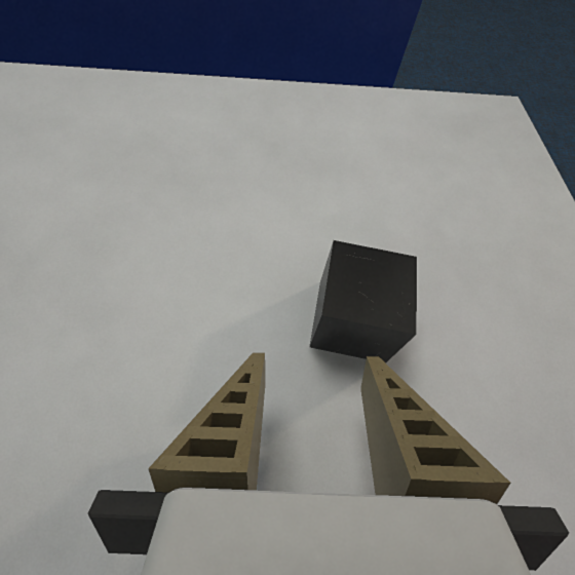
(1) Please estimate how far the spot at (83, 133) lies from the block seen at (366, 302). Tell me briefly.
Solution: My estimate is 20.8 cm.
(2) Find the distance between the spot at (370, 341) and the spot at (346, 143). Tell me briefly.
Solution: Just about 15.1 cm.
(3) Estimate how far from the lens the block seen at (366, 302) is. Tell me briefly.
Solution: The camera is 13.8 cm from the block seen at (366, 302).
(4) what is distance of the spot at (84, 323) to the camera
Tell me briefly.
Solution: Roughly 16.3 cm.
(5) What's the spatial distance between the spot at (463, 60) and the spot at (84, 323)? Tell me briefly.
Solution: They're about 189.6 cm apart.
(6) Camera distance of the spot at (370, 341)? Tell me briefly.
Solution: Roughly 14.6 cm from the viewpoint.
